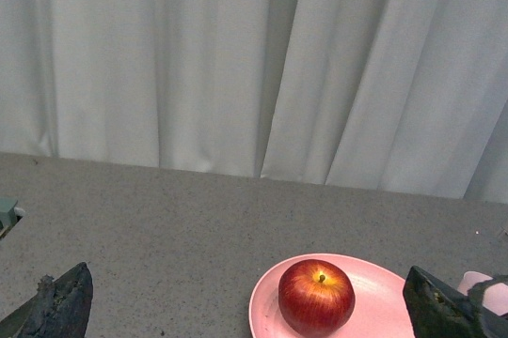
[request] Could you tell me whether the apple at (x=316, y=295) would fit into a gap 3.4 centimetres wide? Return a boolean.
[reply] false
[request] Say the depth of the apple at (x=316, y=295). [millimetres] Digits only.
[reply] 380
